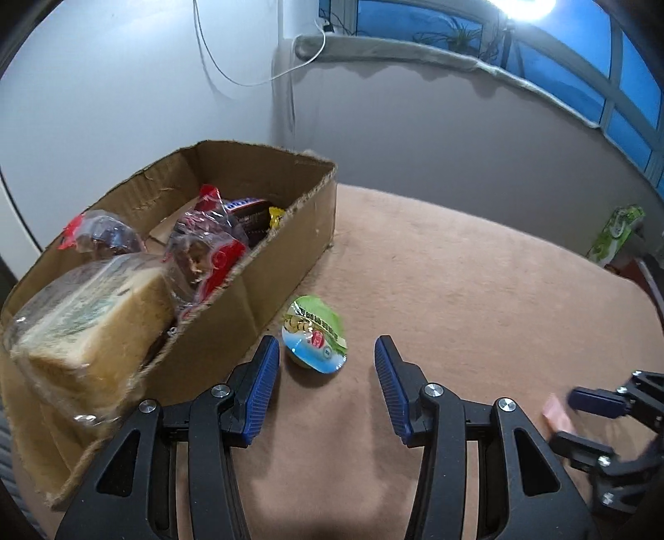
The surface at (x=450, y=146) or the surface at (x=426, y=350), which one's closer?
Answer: the surface at (x=426, y=350)
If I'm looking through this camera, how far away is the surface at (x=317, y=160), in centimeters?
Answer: ~16.0 cm
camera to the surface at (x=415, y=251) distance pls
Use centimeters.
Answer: ~19.5 cm
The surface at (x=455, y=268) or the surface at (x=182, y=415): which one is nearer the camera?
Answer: the surface at (x=182, y=415)
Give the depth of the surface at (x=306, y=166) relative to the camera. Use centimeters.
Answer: ~16.7 cm
